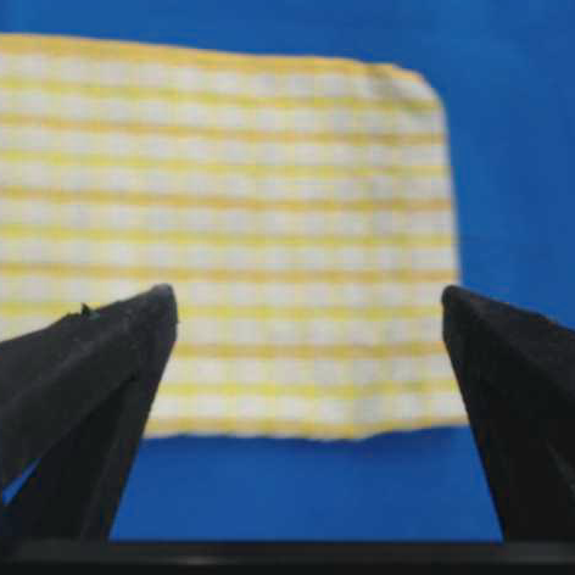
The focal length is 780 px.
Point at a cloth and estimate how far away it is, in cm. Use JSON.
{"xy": [99, 169], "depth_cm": 26.4}
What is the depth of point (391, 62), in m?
0.299
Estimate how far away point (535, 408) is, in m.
0.112
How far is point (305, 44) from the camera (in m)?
0.294
